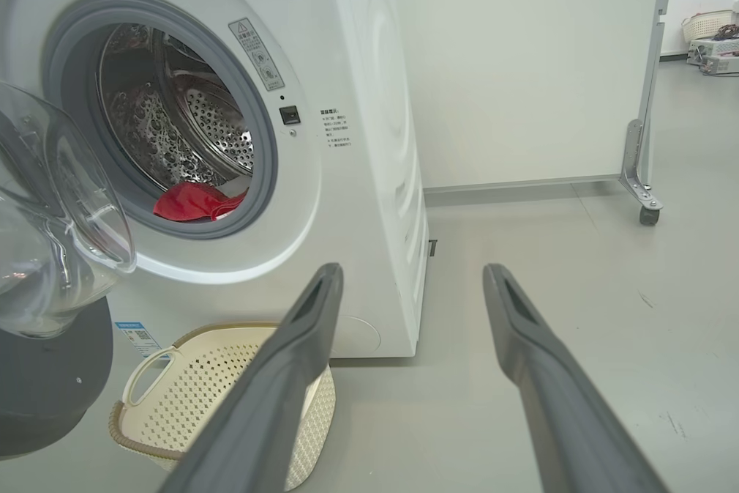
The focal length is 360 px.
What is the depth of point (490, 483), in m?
0.470
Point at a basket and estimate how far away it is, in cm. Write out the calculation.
Position in the image: (699, 26)
Opposite edges: (683, 30), (732, 18)
Size in the image = √((732 - 683)² + (30 - 18)²) = 50 px
True size ≈ 28.6 cm
Depth = focal length × true size / size in the image = 360 × 28.6 / 50 = 205.9 cm
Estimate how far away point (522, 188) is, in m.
1.167
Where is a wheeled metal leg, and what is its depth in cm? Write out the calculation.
Position in the image: (641, 191)
Opposite edges: (627, 132), (648, 225)
Size in the image = √((648 - 627)² + (225 - 132)²) = 95 px
True size ≈ 25.4 cm
Depth = focal length × true size / size in the image = 360 × 25.4 / 95 = 96.3 cm
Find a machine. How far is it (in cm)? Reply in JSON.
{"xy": [293, 83], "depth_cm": 40.9}
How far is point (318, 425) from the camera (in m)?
0.510
